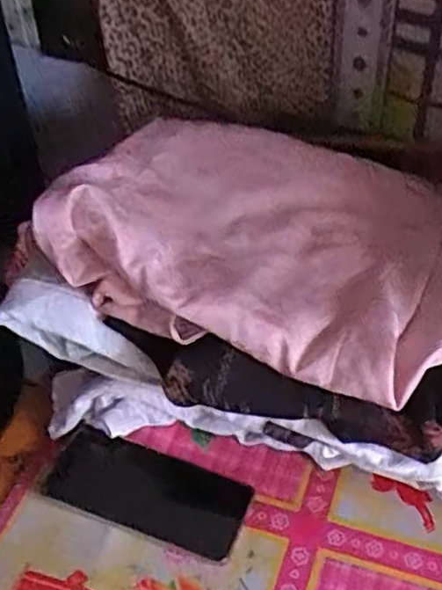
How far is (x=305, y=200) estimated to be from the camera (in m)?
0.611

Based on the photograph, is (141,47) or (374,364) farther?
(141,47)

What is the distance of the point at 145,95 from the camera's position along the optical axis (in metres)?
0.834

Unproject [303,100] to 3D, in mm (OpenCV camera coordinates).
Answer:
(97, -215, 818)

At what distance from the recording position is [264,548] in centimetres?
53.4

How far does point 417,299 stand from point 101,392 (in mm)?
275

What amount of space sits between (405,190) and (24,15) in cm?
51.2

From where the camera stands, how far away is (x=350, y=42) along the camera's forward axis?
75.7cm

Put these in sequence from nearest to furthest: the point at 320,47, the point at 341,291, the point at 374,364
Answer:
the point at 374,364 < the point at 341,291 < the point at 320,47

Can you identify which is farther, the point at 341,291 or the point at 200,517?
the point at 200,517

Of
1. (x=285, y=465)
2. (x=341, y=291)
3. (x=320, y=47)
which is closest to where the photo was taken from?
(x=341, y=291)

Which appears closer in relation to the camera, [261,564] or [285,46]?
[261,564]

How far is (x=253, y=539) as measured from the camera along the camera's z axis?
53.9 cm

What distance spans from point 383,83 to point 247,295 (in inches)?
14.52

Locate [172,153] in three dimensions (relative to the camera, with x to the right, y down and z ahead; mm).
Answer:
(-40, -120, 638)

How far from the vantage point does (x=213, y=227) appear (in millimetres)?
597

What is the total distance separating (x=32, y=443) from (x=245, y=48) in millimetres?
483

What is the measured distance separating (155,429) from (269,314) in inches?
6.53

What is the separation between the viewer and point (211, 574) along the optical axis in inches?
20.41

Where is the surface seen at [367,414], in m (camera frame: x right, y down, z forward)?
(0.113, 0.092, 0.505)

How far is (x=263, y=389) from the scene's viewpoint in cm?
51.2

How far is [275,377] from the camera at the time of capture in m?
0.509

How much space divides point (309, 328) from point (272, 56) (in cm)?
40.1
